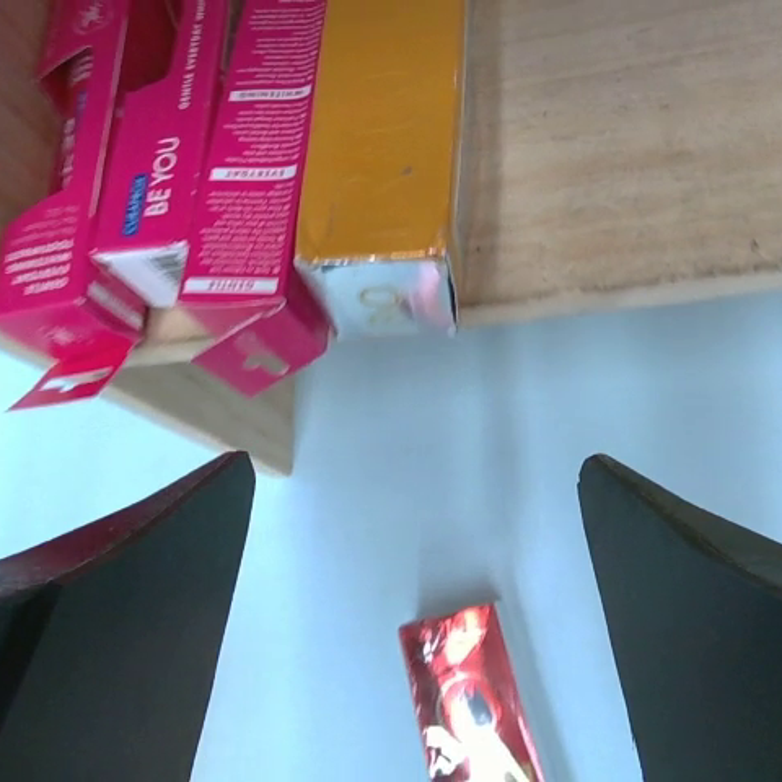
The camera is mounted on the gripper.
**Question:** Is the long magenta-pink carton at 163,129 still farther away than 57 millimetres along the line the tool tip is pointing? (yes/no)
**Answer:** yes

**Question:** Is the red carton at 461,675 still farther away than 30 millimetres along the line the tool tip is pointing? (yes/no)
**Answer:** no

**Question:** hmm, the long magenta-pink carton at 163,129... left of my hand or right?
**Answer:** left

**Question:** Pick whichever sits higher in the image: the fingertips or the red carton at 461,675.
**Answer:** the fingertips

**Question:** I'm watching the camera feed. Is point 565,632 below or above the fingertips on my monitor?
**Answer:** below

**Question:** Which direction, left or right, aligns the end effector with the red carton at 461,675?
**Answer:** right

